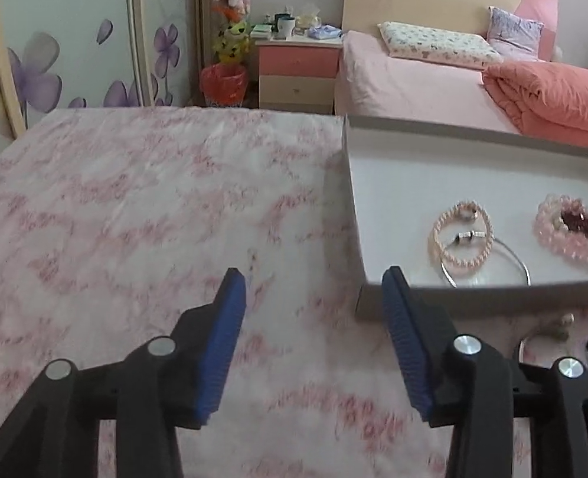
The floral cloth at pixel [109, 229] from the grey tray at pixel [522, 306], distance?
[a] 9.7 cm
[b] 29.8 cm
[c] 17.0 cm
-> [b] 29.8 cm
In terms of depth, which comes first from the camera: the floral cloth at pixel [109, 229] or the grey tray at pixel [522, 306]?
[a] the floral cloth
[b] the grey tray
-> [b] the grey tray
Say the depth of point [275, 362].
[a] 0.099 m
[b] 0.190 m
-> [b] 0.190 m
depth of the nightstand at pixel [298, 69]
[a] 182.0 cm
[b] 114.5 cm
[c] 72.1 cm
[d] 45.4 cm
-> [a] 182.0 cm
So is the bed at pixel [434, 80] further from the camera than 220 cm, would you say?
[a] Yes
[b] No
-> [b] No
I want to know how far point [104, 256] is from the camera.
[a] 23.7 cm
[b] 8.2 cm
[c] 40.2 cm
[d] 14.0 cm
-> [a] 23.7 cm
